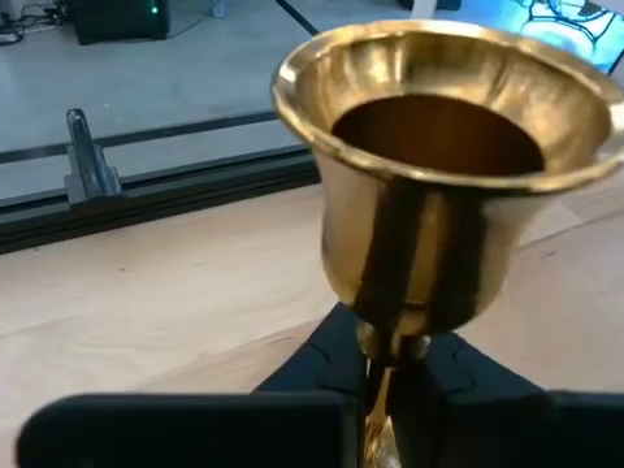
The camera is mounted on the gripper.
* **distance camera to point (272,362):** 19 cm
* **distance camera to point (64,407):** 4 cm
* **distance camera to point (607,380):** 20 cm
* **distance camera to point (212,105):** 188 cm
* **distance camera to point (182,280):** 22 cm
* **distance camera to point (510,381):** 6 cm
